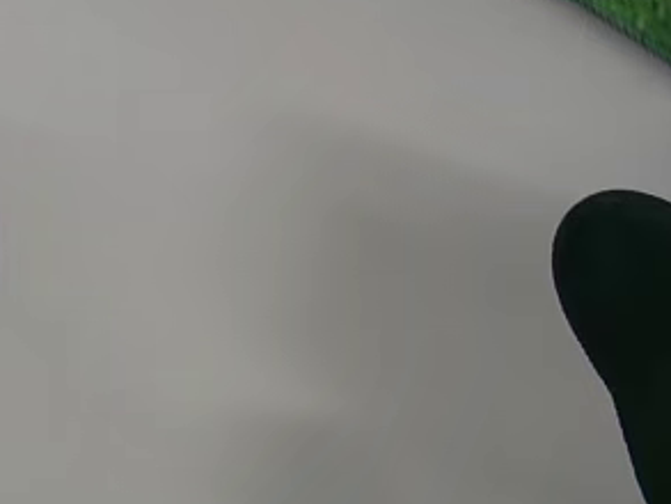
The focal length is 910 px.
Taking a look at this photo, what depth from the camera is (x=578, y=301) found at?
0.340ft

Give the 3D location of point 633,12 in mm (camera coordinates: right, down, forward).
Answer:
(58, -47, 183)

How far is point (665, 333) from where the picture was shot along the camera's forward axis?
89 millimetres

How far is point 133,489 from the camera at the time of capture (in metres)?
0.13

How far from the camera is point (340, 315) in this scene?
14.9cm

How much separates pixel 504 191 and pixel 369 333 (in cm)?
3.6

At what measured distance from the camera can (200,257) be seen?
0.16 meters

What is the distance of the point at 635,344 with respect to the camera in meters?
0.09

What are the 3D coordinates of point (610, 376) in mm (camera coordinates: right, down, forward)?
(28, 13, 99)

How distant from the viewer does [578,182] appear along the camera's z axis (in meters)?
0.16

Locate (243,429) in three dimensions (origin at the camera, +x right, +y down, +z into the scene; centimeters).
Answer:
(-1.4, 2.7, 13.9)

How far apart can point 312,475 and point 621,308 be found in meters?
0.06

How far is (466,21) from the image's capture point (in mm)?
191

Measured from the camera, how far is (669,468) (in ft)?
0.29
